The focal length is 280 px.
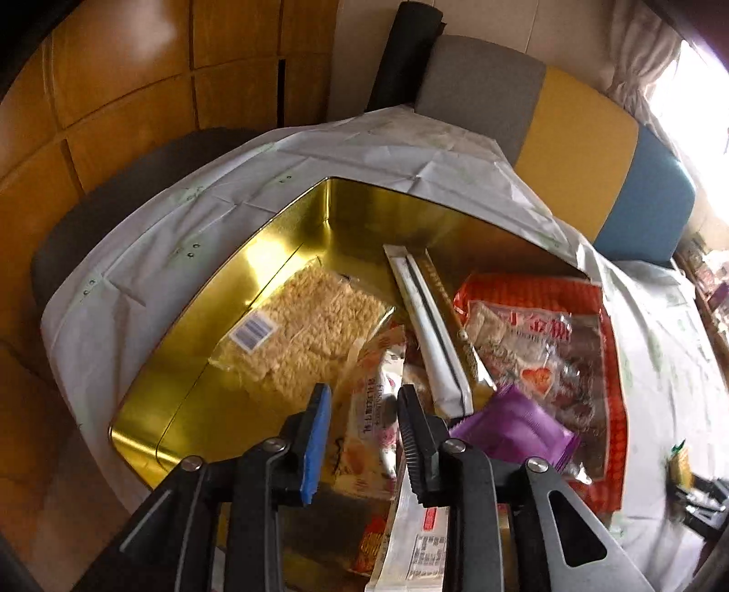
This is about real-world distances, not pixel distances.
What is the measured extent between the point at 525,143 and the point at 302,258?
33.12 inches

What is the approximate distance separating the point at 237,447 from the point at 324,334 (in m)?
0.089

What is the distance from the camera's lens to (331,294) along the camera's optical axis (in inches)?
7.41

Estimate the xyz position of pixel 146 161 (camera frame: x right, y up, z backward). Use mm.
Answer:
(-466, 338, -398)

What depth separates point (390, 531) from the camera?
0.097 m

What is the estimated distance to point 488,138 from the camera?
61.5cm

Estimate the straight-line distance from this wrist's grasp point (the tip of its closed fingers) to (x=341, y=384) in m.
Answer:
0.020

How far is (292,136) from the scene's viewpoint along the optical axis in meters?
0.411

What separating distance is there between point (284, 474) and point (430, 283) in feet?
0.577

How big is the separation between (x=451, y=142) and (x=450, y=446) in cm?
62.3

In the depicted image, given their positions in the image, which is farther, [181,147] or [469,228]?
[181,147]

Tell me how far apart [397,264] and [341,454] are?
0.513 feet

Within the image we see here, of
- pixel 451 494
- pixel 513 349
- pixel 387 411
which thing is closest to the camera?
pixel 451 494

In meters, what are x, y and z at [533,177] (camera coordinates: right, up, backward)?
(0.548, 0.445, -0.683)

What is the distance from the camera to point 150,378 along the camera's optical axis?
0.119m

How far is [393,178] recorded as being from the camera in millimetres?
337

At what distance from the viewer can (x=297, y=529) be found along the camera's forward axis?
11.8 centimetres

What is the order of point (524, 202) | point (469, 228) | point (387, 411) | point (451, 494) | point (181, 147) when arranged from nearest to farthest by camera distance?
point (451, 494), point (387, 411), point (469, 228), point (524, 202), point (181, 147)

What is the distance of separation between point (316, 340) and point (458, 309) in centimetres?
11.4

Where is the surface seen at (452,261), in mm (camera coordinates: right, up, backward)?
(85, 53, -249)

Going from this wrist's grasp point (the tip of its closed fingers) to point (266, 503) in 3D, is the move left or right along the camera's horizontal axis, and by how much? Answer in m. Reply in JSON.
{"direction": "left", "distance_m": 0.022}

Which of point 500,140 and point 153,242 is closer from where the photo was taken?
point 153,242

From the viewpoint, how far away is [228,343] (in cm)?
15.5

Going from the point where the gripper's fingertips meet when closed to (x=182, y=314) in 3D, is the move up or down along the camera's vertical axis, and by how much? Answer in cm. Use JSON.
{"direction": "up", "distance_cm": 3.6}

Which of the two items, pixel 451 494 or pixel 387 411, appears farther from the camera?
pixel 387 411

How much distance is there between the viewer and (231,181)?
31.6 centimetres

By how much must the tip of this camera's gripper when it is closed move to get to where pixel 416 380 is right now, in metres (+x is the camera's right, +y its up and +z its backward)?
(0.032, -0.001, -0.024)
